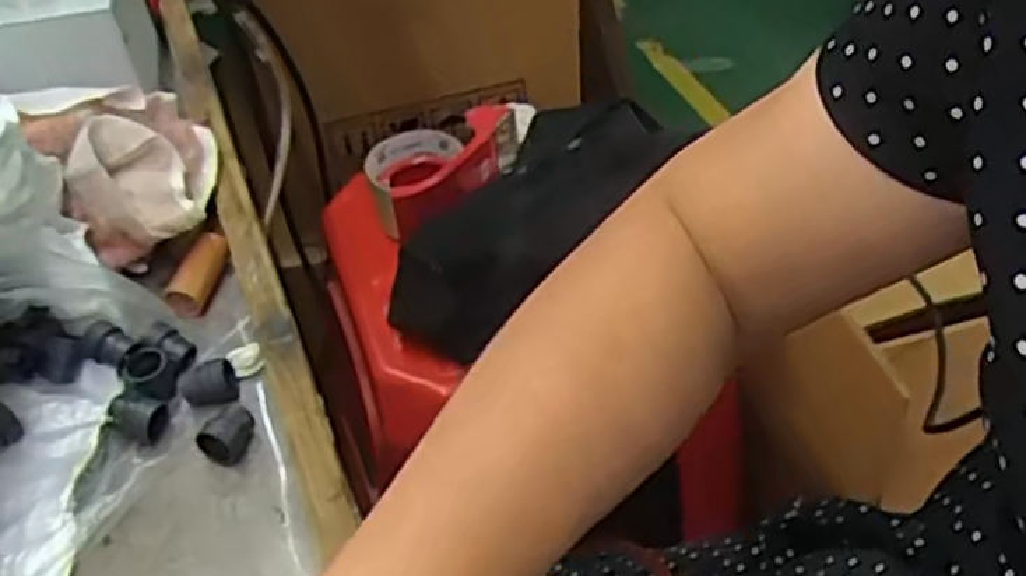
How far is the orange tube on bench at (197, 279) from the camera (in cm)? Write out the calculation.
Edges: (223, 234), (177, 313)
Actual span: about 5.0 cm
Span in pixels = sqrt((223 - 177)^2 + (313 - 234)^2) = 91 px
Focal length: about 1000 px
Distance from the camera = focal length * actual span / span in pixels = 1000 * 5.0 / 91 = 54.9 cm
